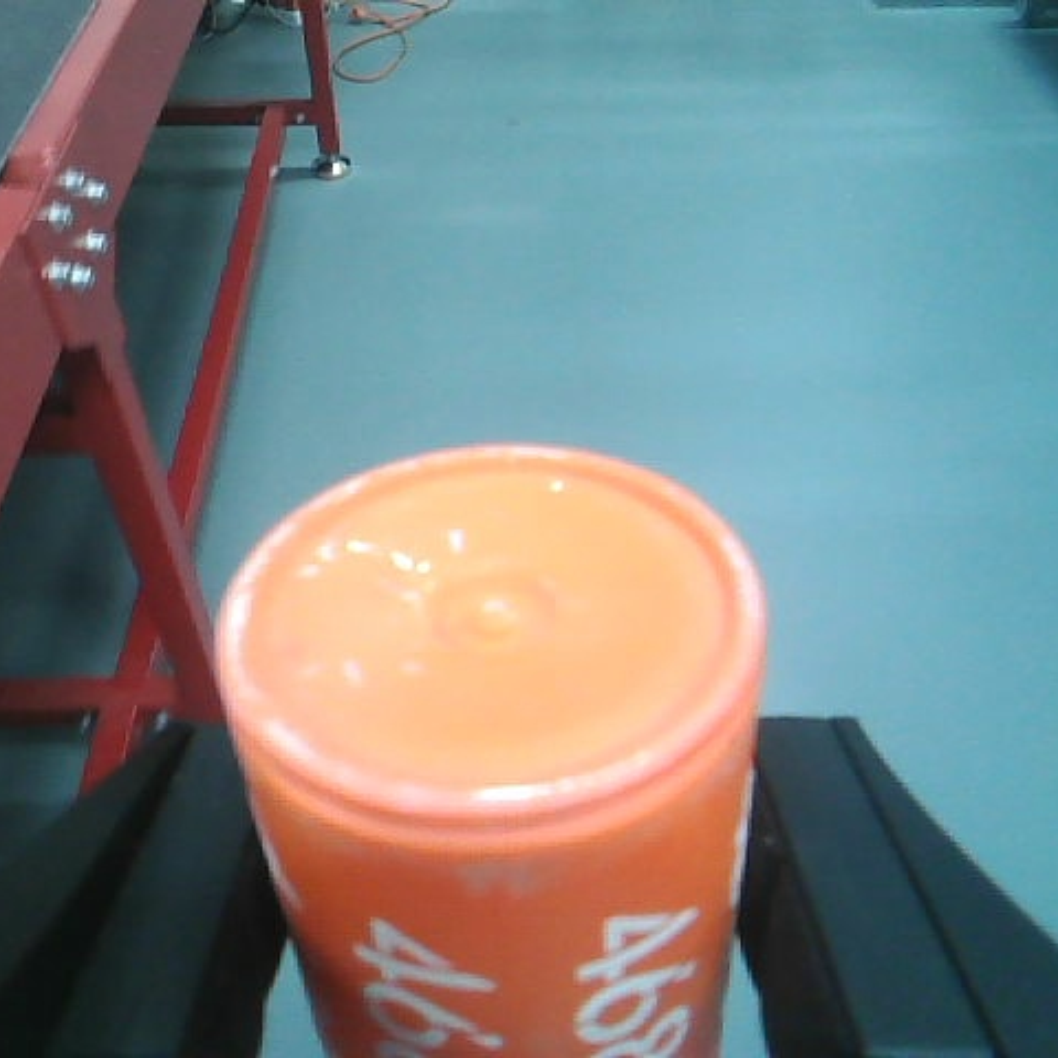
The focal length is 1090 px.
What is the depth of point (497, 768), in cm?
8.8
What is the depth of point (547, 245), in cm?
201.0
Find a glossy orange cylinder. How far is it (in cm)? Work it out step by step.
Location: (494, 664)
Opposite edges: (236, 750), (754, 750)
Size in pixels = 754 - 236 = 518 px
Physical size ≈ 4.6 cm
Distance from the camera = focal length × physical size / size in pixels = 1090 × 4.6 / 518 = 9.7 cm
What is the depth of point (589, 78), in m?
2.448
